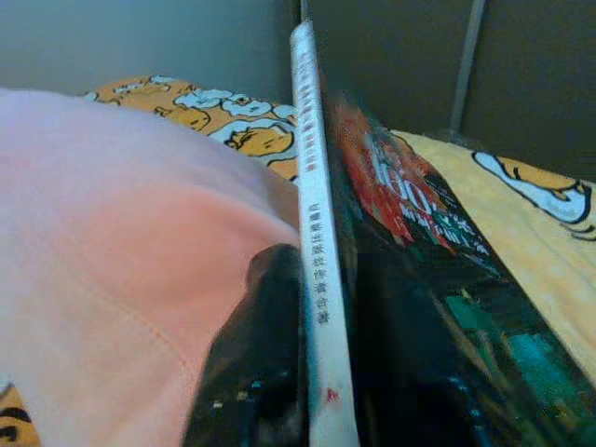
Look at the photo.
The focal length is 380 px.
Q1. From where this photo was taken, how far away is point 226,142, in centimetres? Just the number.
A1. 61.2

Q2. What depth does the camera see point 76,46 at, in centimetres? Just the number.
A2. 91.9

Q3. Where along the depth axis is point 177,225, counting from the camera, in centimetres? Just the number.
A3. 13.7

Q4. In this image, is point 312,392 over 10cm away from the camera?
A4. no

